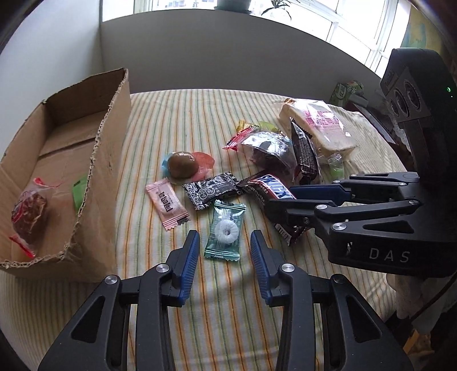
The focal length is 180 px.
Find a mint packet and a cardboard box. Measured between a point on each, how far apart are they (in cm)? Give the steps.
Mint packet: at (222, 245), depth ~ 12.1 cm
Cardboard box: at (92, 133), depth ~ 16.9 cm
Difference in the image plane ~ 20.0 cm
Depth difference = 16.9 - 12.1 = 4.8 cm
Straight-line distance = sqrt(difference in the image plane**2 + depth difference**2) = sqrt(20.0**2 + 4.8**2) = 20.6 cm
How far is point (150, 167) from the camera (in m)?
0.157
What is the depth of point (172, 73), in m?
0.547
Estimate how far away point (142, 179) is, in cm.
14.8
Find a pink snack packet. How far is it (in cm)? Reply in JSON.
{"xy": [173, 214], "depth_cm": 13.1}
